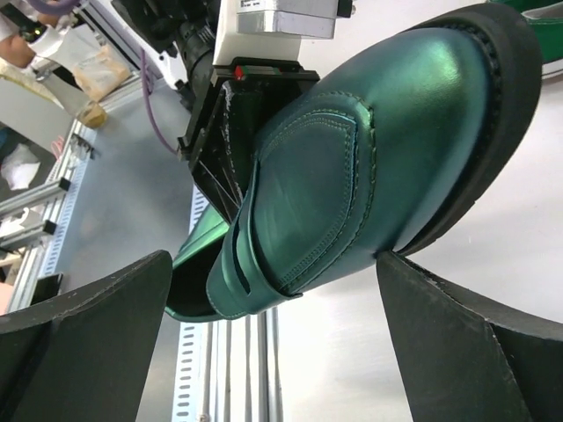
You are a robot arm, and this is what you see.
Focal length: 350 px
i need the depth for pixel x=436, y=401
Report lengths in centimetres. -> roughly 9.5 cm
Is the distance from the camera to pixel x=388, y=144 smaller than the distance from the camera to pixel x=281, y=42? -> yep
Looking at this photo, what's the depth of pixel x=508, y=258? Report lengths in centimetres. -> roughly 36.8 cm
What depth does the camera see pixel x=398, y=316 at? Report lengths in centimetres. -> roughly 12.4 cm
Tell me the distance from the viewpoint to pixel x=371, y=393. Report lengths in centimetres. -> roughly 36.4 cm
